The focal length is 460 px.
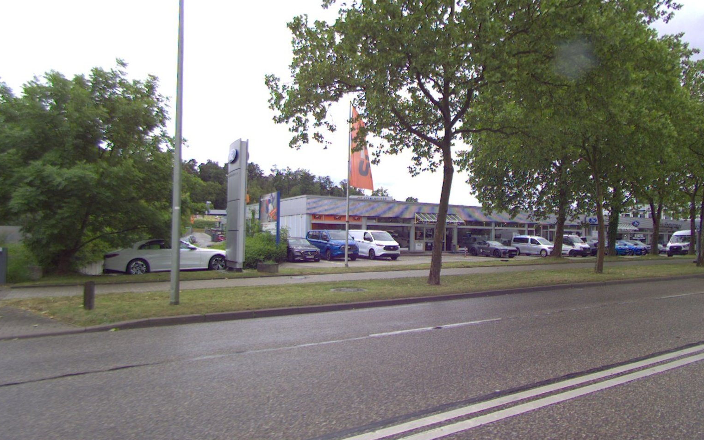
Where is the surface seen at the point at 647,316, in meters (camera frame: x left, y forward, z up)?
(-5.45, 8.17, -1.70)

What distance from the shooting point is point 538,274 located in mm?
16065

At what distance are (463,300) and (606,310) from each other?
3.28 m

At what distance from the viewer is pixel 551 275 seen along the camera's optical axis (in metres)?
15.8

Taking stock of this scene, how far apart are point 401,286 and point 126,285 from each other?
25.1ft

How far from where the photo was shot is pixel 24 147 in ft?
45.2

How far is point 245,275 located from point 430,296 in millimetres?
6492

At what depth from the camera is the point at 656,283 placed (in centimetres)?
1467

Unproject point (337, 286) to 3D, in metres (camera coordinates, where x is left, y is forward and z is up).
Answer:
(0.39, 12.72, -1.78)

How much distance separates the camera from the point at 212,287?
39.7 feet

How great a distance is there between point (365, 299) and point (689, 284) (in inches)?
429

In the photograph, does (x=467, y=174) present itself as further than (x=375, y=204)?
No

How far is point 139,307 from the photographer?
907 cm

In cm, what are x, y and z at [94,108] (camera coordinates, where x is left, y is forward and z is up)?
(733, 1334, 304)

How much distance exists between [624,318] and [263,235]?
22.9 meters

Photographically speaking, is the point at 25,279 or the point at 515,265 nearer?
the point at 25,279

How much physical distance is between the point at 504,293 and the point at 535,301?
1.73 meters

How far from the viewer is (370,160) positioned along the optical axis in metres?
16.7

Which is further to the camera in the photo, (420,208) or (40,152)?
(420,208)

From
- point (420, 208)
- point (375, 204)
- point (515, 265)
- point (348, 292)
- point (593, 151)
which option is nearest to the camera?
point (348, 292)

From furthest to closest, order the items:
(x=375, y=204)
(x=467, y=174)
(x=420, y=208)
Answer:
(x=420, y=208)
(x=375, y=204)
(x=467, y=174)

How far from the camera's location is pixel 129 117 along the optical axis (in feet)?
47.9

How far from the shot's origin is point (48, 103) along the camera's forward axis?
49.3 feet
